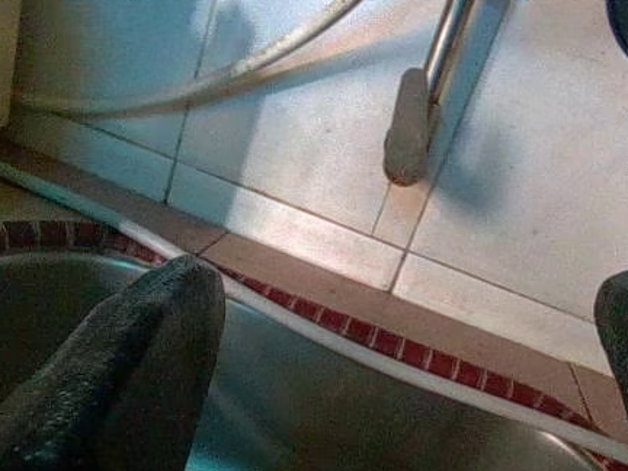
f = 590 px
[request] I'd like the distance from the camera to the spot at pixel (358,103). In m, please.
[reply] 0.425
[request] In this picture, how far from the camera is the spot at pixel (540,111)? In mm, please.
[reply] 400
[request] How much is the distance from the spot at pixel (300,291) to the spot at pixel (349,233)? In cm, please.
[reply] 6.7
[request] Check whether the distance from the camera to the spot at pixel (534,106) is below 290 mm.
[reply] no
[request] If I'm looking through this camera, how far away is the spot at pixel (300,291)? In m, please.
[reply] 0.415
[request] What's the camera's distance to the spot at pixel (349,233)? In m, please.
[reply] 0.452
